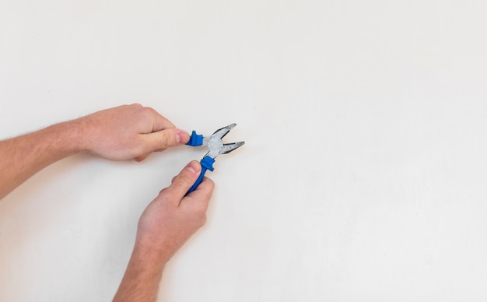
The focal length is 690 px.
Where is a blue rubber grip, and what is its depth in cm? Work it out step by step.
Location: (204, 168)
Endpoints: (187, 194), (211, 158)
Size in the image = sqrt((211 - 187)**2 + (194 - 158)**2) = 43 px
Real size ~ 6.4 cm
Distance from the camera = focal length * real size / size in the image = 690 * 6.4 / 43 = 102.7 cm
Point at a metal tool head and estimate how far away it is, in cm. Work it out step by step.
Location: (218, 143)
Endpoints: (206, 153), (236, 125)
Size in the image = sqrt((236 - 206)**2 + (153 - 125)**2) = 41 px
Real size ~ 6.2 cm
Distance from the camera = focal length * real size / size in the image = 690 * 6.2 / 41 = 104.3 cm
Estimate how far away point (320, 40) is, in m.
1.104
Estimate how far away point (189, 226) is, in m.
1.032
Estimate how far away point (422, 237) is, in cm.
106.1
